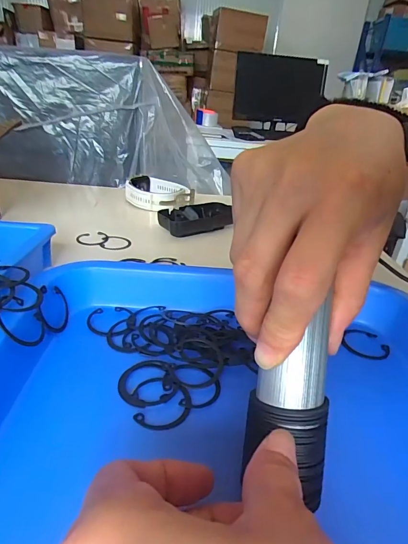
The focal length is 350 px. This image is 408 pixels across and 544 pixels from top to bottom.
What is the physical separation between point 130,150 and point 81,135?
94 millimetres

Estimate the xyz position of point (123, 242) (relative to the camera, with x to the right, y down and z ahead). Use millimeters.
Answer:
(-96, -36, 422)

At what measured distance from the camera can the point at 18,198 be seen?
628 millimetres

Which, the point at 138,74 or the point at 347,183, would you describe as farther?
the point at 138,74

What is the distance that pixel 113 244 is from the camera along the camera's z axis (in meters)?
0.415

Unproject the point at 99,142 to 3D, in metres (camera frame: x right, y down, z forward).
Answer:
(-0.186, -0.230, 0.630)

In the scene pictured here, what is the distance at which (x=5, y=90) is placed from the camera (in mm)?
589

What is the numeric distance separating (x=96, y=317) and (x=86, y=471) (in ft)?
0.408

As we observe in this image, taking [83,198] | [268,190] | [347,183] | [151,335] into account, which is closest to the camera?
[347,183]

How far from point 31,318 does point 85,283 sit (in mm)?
61

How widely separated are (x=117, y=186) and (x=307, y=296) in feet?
1.912

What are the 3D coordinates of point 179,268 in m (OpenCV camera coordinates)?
(-0.020, -0.003, 0.299)

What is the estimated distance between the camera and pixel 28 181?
0.635m

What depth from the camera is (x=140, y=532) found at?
8.1 cm

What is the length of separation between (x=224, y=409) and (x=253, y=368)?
35 mm

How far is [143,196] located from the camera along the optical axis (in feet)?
1.735

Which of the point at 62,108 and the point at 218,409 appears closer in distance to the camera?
the point at 218,409

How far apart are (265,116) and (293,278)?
7.047 ft

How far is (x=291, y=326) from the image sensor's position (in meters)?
0.142

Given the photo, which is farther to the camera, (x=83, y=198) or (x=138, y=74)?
(x=83, y=198)

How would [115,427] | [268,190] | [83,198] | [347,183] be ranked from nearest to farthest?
1. [347,183]
2. [268,190]
3. [115,427]
4. [83,198]

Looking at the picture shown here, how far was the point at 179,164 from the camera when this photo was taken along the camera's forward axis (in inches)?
27.16

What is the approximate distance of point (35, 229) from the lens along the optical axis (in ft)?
1.065
